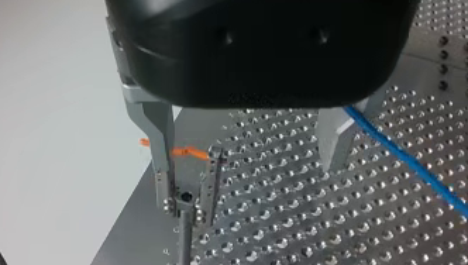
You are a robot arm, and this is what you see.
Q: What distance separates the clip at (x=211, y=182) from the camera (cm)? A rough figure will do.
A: Roughly 20 cm.
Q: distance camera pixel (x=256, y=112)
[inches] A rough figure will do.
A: Roughly 17 in.
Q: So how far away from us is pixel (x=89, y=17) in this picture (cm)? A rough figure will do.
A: Roughly 55 cm.
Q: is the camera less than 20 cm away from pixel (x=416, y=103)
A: No.
